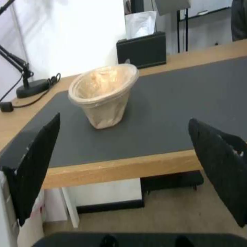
what is distance between the point at (104, 130) and the point at (121, 215)
(in centimeters)
95.7
what is distance between the point at (152, 184) and the point at (79, 180)
(in centimeters)
110.3
what is distance between the point at (236, 67) and the point at (229, 33)
(in centimeters)
272.6
Range to the point at (229, 33), in centimeters?
271.3
In terms of distance to the camera, which is greater: the point at (79, 180) or the point at (152, 184)?
point at (152, 184)
